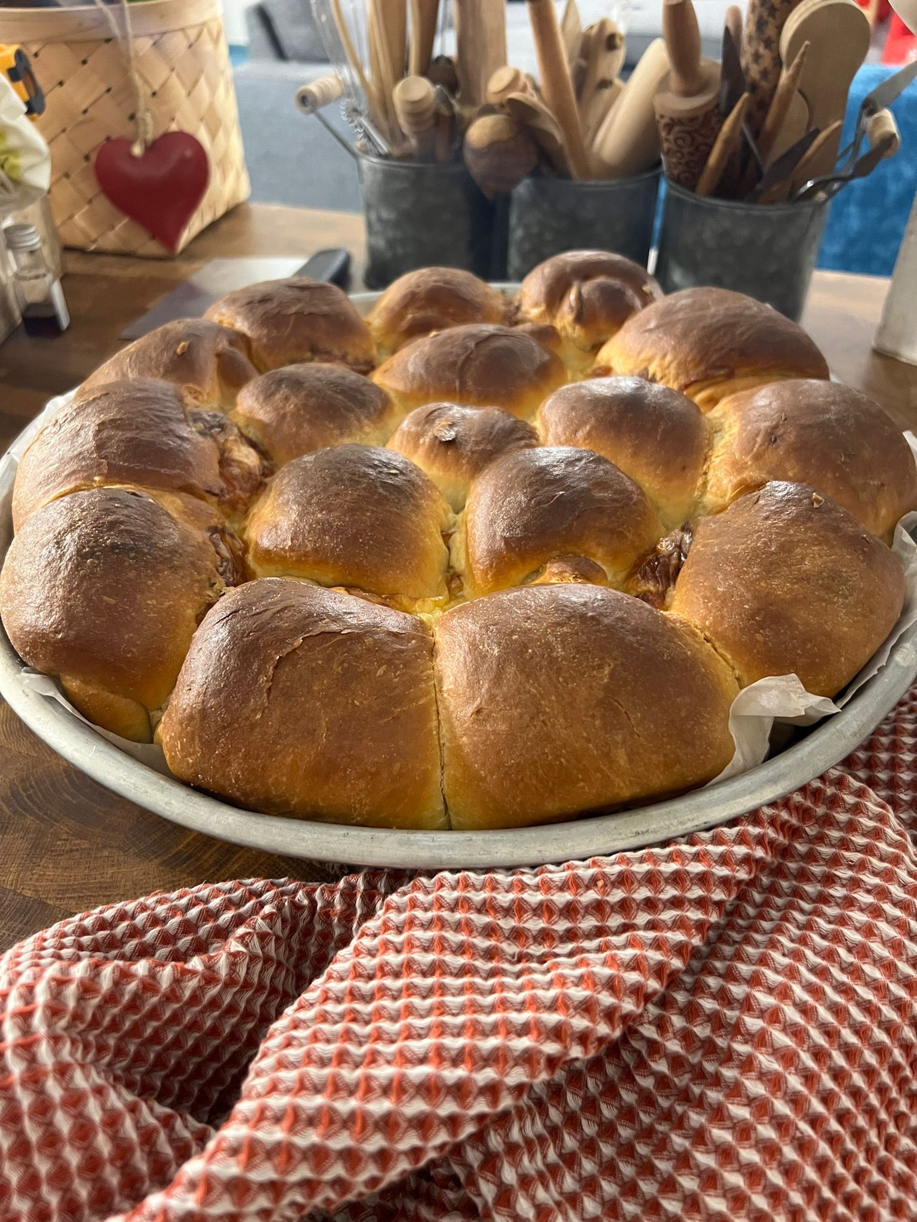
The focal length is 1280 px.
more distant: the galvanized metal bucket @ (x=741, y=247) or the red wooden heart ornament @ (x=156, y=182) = red wooden heart ornament
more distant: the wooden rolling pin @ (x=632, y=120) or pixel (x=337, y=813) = wooden rolling pin @ (x=632, y=120)
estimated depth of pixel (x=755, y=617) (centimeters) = 51.1
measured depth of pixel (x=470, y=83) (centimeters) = 78.3
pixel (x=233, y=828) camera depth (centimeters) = 47.0
